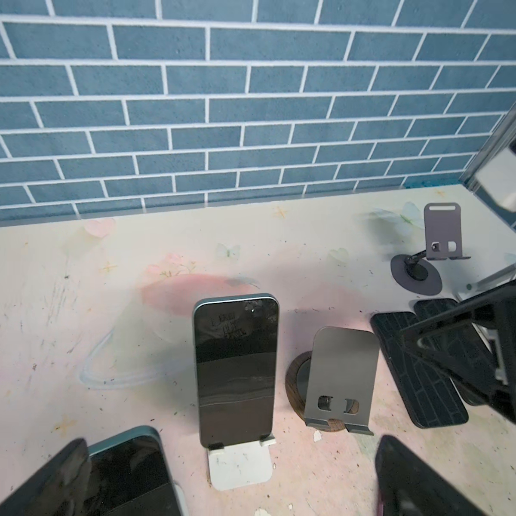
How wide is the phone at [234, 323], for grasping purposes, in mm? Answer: 69 mm
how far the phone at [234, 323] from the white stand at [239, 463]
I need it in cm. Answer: 16.2 cm
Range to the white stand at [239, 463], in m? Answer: 0.300 m
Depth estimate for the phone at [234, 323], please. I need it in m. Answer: 0.231 m
